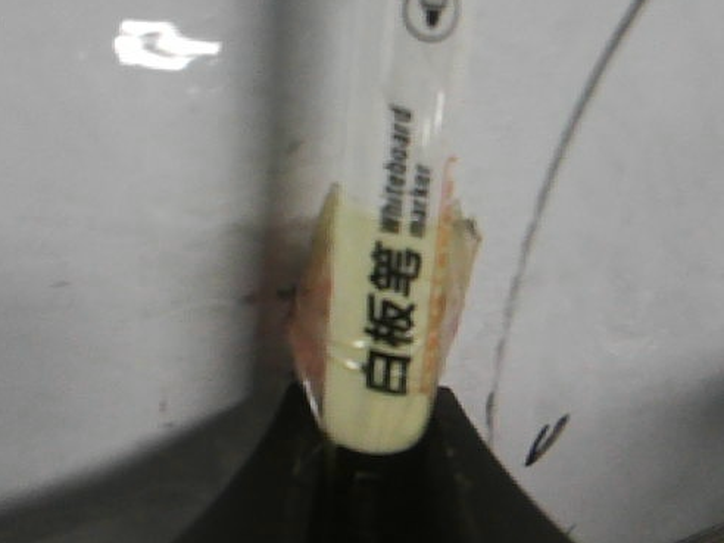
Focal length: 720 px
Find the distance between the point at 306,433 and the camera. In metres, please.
0.096 metres.
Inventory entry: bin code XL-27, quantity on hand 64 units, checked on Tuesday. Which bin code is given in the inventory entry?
XL-27
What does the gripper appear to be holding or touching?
A whiteboard marker
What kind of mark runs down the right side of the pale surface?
A long, curved dark line
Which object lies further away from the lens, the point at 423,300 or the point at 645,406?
The point at 645,406.
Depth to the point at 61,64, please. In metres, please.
0.094 metres.
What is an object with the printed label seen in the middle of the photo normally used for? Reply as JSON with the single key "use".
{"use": "writing or drawing on a whiteboard"}
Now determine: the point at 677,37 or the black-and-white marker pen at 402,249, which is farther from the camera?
The point at 677,37.
